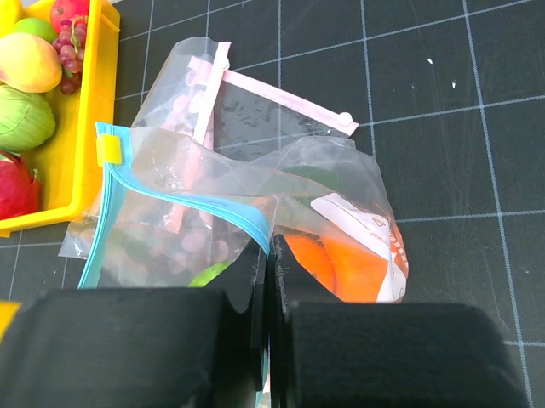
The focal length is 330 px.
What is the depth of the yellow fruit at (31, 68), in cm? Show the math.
Real size ≈ 7.5 cm
Edges: (31, 35), (31, 92)
Apparent size = 92 - 35 = 57 px
Distance = focal length * real size / apparent size = 330 * 7.5 / 57 = 43.4 cm
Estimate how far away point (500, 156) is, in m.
0.306
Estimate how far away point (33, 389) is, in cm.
2.9
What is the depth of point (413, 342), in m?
0.032
